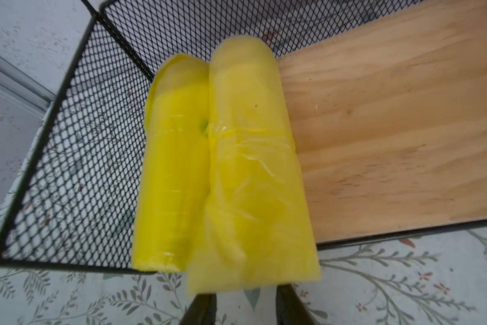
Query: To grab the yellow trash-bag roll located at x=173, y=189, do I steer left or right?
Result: Left.
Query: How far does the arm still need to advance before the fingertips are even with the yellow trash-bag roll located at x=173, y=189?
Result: 3.6 centimeters.
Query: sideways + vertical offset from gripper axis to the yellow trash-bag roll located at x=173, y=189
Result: 4.3 centimeters left, then 3.2 centimeters up.
